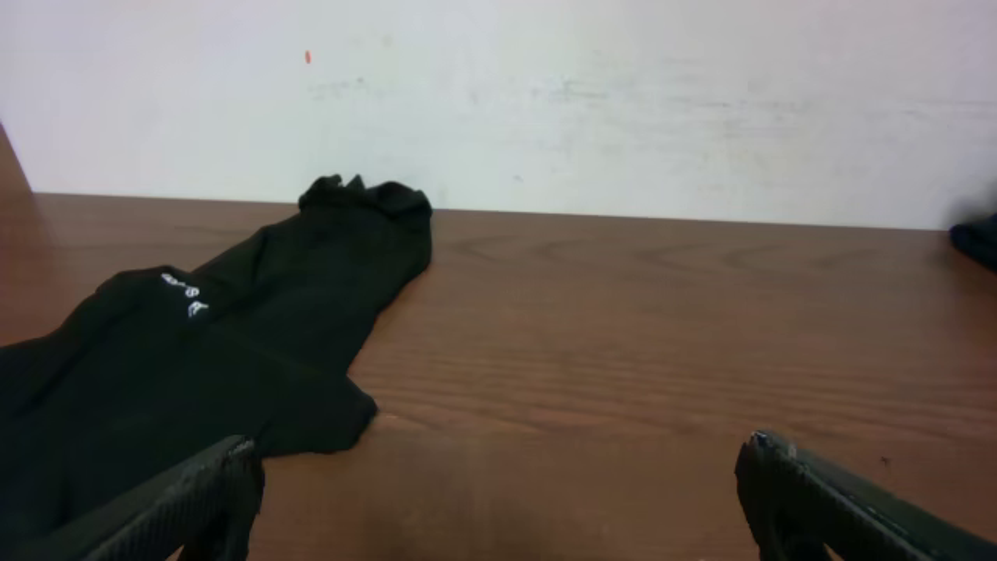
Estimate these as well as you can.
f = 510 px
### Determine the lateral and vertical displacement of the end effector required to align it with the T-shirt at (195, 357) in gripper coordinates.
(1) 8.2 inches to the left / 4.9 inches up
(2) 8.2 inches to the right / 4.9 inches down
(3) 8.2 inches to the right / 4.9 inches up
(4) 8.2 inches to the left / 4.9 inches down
(4)

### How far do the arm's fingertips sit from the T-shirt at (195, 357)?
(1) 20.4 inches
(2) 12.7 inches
(2)

